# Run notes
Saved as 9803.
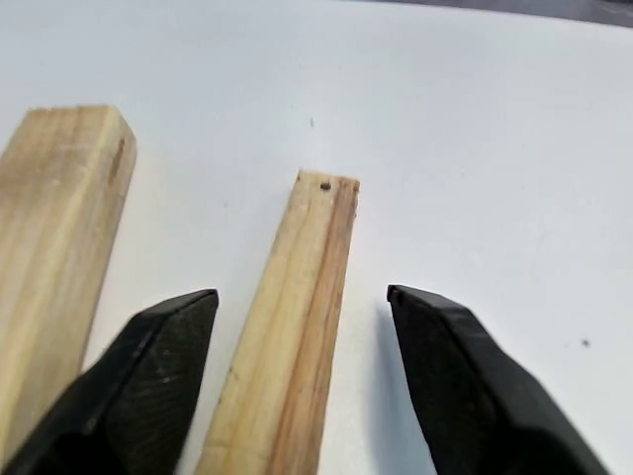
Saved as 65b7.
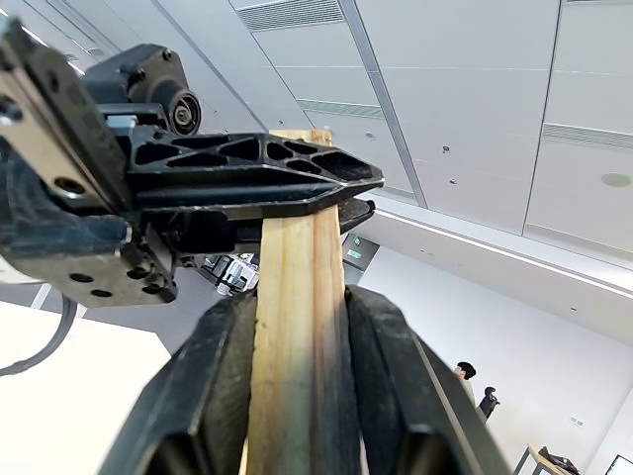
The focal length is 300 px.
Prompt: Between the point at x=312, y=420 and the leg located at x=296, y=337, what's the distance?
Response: 22 millimeters.

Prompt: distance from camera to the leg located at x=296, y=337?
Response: 88 millimeters.

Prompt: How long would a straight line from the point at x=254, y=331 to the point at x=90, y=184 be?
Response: 61 millimeters.

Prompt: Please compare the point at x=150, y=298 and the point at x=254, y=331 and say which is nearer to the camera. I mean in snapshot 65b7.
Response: The point at x=254, y=331.

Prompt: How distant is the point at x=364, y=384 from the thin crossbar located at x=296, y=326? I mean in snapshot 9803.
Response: 31 millimeters.

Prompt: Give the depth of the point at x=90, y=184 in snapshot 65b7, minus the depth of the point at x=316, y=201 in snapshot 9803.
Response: -26 millimeters.

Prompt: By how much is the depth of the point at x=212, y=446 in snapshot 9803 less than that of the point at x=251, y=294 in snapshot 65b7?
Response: 20 millimeters.

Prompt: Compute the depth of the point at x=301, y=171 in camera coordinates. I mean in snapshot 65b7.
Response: 106 millimeters.

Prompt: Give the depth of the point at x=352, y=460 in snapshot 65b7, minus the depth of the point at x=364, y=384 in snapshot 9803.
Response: -24 millimeters.

